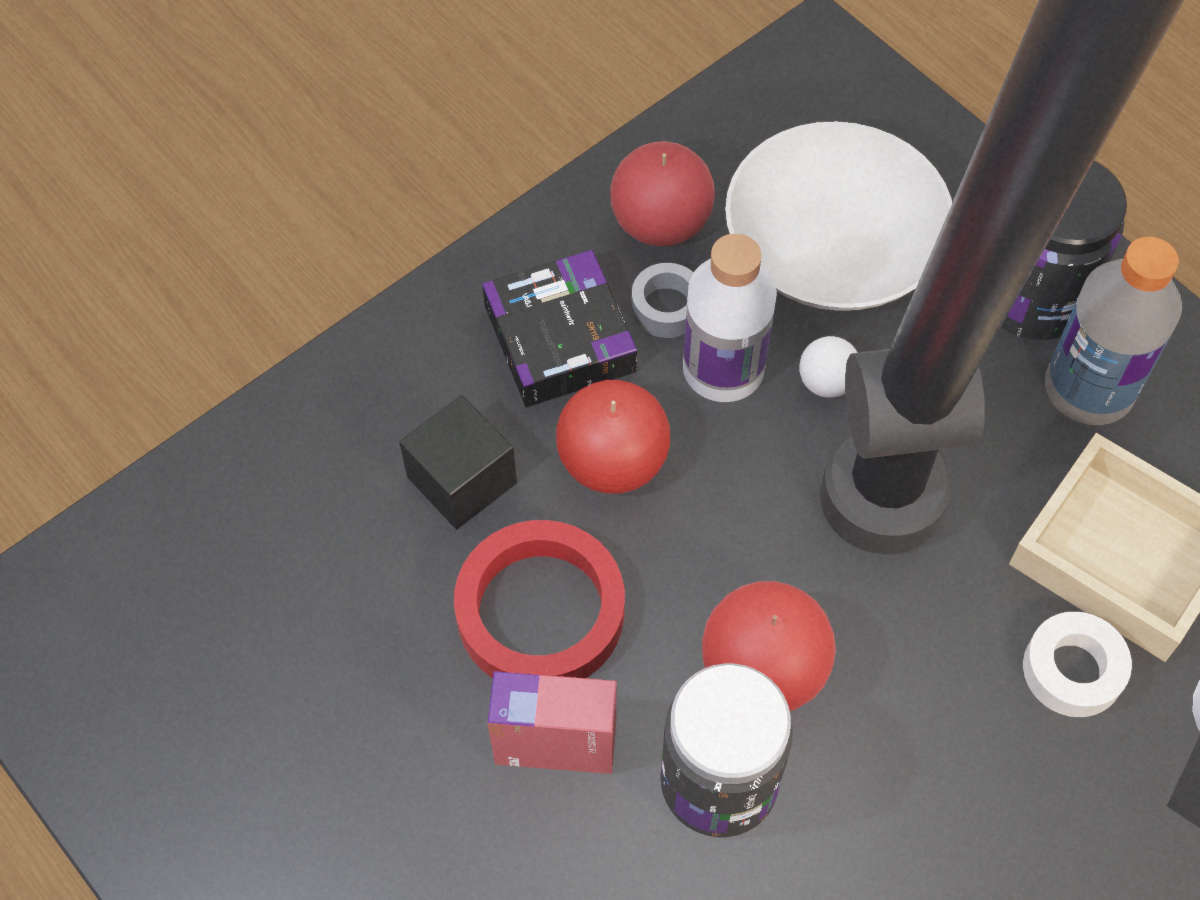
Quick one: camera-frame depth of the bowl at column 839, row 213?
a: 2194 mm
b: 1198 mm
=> b
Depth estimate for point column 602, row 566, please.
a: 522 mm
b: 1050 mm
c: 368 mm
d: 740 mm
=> b
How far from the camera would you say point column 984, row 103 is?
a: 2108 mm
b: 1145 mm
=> a
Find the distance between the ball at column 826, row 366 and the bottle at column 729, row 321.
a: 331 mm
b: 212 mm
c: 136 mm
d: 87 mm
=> d
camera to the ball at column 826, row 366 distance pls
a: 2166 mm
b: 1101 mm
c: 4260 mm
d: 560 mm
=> b
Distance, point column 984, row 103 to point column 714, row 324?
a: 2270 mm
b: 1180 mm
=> b
